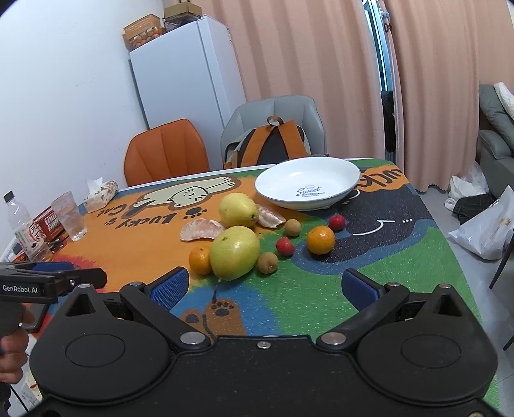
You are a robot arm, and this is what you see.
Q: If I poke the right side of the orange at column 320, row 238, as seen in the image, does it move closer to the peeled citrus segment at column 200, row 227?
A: Yes
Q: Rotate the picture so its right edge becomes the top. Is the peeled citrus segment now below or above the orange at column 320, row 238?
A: Below
